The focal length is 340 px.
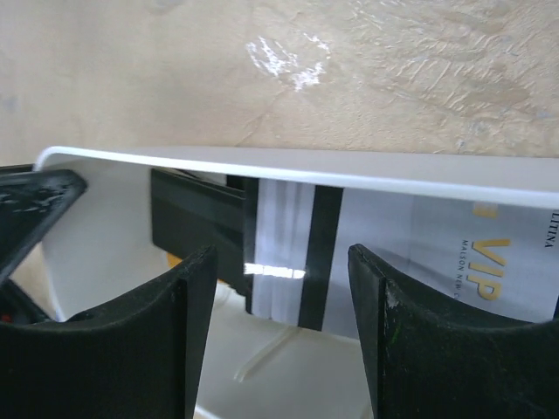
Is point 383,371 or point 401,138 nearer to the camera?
point 383,371

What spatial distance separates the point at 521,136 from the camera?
0.13 m

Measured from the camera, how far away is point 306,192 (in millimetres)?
159

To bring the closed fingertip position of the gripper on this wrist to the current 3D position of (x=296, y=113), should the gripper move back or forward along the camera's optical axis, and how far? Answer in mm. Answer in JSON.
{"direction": "forward", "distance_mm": 24}

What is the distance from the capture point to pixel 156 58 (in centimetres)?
21.4

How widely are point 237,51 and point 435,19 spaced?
3.87 inches

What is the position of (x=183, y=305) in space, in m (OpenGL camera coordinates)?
(-0.030, -0.027, -0.101)

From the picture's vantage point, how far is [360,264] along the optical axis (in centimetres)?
12.7

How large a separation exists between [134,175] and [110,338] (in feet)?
0.53

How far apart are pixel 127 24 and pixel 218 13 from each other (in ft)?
0.25

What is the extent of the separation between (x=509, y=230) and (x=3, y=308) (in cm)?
57.7

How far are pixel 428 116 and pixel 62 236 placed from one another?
189mm

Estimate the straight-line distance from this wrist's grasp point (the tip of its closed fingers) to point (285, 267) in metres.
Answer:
0.03

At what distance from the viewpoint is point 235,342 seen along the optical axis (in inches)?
8.17

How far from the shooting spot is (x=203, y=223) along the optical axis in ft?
0.65

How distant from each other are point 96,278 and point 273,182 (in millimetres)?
122

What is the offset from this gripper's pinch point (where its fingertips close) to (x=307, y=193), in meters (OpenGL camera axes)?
(0.012, 0.025, -0.009)

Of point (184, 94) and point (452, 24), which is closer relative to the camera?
point (452, 24)

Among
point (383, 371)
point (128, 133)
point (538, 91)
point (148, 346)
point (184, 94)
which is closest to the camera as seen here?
point (148, 346)

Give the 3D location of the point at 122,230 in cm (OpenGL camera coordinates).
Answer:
(-9.8, -1.0, -20.6)

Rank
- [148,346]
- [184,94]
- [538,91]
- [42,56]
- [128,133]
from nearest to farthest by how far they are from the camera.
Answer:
1. [148,346]
2. [538,91]
3. [184,94]
4. [128,133]
5. [42,56]

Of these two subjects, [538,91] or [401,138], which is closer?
[538,91]

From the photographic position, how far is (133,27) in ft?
0.71

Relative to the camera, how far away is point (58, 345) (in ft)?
0.15

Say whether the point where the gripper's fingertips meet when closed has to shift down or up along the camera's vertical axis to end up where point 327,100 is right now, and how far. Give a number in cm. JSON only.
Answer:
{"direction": "up", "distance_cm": 7.0}

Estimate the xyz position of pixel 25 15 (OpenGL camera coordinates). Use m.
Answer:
(-0.212, 0.163, -0.277)

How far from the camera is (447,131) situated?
0.14m
